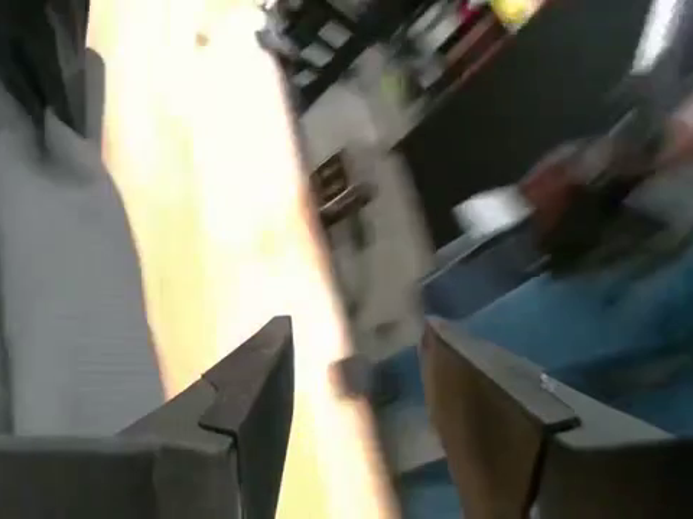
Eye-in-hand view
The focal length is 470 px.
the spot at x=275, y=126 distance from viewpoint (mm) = 470
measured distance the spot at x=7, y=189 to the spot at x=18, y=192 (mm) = 5
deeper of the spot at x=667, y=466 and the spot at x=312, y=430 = spot at x=312, y=430
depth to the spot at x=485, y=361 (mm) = 83
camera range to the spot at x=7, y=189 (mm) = 232
